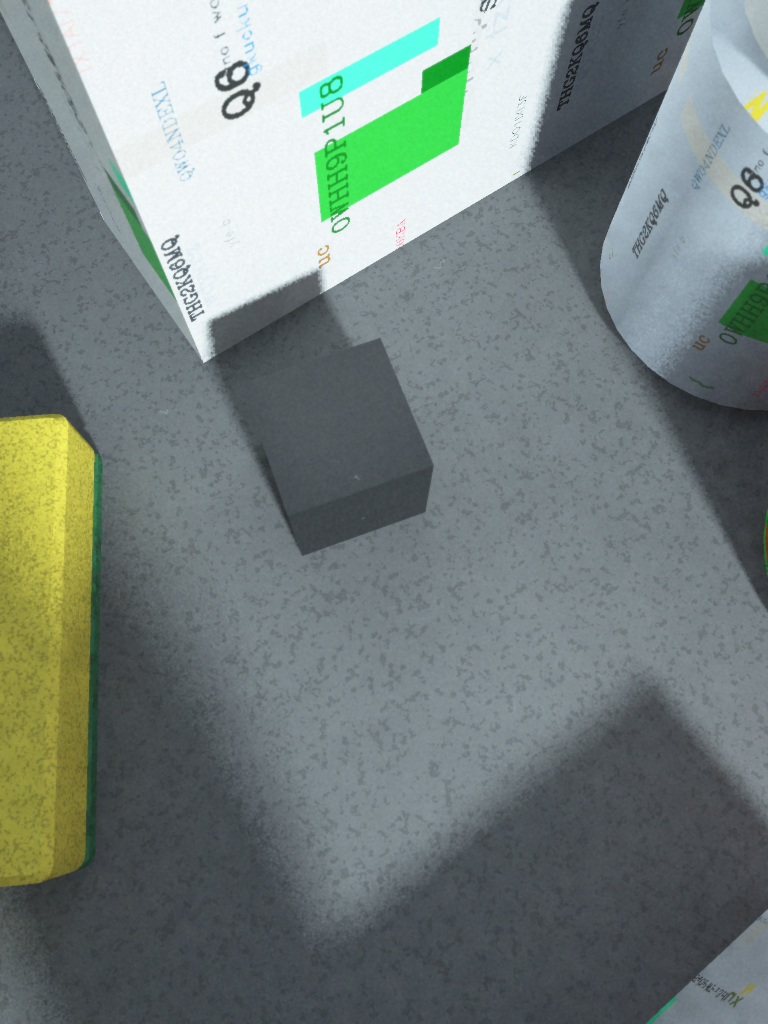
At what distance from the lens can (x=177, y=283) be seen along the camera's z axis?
0.20 meters

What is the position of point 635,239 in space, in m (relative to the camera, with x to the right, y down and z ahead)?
(0.065, -0.071, 0.209)

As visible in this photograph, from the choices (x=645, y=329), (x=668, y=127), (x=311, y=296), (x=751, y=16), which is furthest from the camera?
(x=311, y=296)

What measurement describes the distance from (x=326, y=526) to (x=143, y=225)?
8.1 centimetres

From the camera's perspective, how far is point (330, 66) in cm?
17.0

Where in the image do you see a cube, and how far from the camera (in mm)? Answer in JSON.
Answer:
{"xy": [341, 445], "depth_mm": 190}

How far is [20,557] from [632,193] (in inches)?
7.01

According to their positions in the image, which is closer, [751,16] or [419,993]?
[751,16]

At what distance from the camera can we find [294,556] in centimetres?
21.9

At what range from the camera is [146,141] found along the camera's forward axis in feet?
0.52

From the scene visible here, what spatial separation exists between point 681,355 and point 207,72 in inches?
5.37

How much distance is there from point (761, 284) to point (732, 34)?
51 mm

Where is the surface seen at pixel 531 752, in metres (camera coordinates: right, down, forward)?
(0.037, 0.061, 0.203)

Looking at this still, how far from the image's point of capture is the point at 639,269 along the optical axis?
0.21 meters

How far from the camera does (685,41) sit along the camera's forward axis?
0.25 metres

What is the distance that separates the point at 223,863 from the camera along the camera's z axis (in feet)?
0.64

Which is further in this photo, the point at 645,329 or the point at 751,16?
the point at 645,329

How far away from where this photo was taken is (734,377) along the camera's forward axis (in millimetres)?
213
